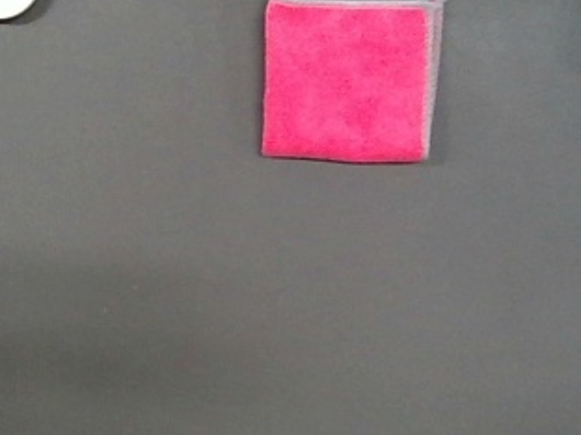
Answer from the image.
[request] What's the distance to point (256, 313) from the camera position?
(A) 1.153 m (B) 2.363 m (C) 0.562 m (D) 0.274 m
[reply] (C)
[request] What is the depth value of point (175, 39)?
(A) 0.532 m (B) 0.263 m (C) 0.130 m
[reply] (A)
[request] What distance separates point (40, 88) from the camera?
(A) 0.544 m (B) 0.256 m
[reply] (A)
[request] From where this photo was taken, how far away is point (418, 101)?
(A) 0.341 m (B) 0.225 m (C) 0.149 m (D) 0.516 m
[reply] (D)
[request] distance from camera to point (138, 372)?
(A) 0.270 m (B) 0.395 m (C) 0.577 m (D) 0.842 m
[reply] (C)
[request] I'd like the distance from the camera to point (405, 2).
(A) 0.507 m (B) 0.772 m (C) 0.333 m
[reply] (A)
